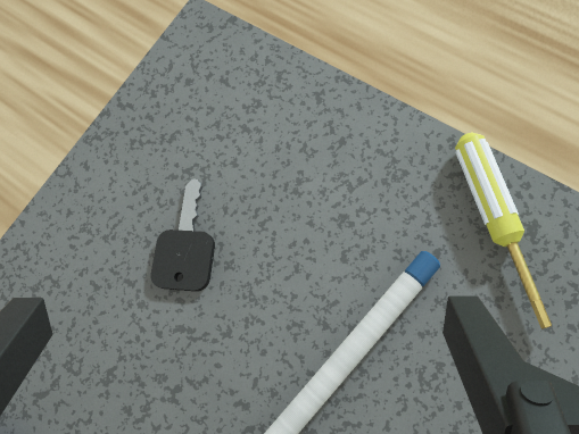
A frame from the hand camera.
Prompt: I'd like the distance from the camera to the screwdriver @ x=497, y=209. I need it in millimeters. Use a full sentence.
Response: Measured from the camera, the screwdriver @ x=497, y=209 is 196 mm away.

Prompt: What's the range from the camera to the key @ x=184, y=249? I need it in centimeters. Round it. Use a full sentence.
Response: The key @ x=184, y=249 is at a depth of 22 cm.

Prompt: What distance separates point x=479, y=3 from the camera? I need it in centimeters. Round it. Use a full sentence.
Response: The estimated depth of point x=479, y=3 from the camera is 24 cm.

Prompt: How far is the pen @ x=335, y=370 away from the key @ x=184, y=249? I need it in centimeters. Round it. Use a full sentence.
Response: Measured in 3D, the distance from the pen @ x=335, y=370 to the key @ x=184, y=249 is 8 cm.

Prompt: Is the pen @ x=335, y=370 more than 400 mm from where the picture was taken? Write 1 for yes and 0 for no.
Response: 0

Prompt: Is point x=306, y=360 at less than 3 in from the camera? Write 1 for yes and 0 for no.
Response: 0

